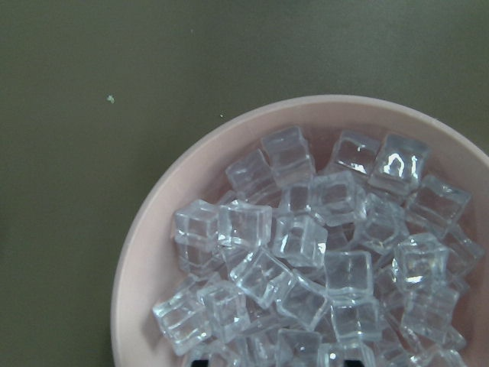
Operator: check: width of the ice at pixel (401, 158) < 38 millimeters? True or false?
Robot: True.
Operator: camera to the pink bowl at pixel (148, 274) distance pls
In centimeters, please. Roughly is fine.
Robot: Approx. 18 centimeters.
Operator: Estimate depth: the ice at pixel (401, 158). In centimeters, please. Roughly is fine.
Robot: Approx. 18 centimeters.
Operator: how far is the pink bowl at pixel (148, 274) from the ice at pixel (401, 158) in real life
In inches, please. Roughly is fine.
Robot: Approx. 6 inches.
